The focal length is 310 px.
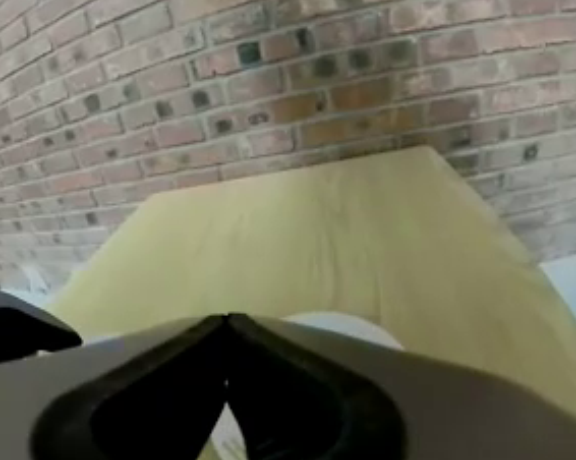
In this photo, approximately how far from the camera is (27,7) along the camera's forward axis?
0.415 metres

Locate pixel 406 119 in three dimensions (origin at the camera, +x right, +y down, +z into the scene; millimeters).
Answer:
(231, -202, 555)

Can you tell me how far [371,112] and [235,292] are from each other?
0.413 m

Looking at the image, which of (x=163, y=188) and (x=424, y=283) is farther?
(x=163, y=188)

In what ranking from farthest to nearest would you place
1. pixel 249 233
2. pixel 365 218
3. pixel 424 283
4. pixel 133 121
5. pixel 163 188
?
pixel 163 188 → pixel 133 121 → pixel 249 233 → pixel 365 218 → pixel 424 283

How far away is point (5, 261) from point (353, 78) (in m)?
1.390

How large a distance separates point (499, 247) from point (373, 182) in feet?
0.752

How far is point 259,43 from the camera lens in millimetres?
484

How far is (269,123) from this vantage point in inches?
22.56

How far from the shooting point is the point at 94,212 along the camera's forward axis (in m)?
0.737

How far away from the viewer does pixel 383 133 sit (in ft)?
1.882

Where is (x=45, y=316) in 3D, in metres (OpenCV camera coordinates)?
(-0.220, 0.093, 0.236)

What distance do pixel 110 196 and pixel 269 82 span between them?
0.499 meters

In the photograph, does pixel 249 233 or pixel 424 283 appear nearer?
pixel 424 283

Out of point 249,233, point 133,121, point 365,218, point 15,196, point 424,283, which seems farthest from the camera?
point 15,196

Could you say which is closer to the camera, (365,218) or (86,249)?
(365,218)

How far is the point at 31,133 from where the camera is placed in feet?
1.984

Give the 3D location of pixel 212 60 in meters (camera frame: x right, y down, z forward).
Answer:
(-0.134, -0.317, 0.502)

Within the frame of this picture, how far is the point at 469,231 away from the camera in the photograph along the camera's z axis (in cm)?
35.0

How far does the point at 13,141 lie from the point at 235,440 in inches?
36.34

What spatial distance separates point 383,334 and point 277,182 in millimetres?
384

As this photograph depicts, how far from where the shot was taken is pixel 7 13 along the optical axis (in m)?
0.416

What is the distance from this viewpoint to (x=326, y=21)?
1.507 feet
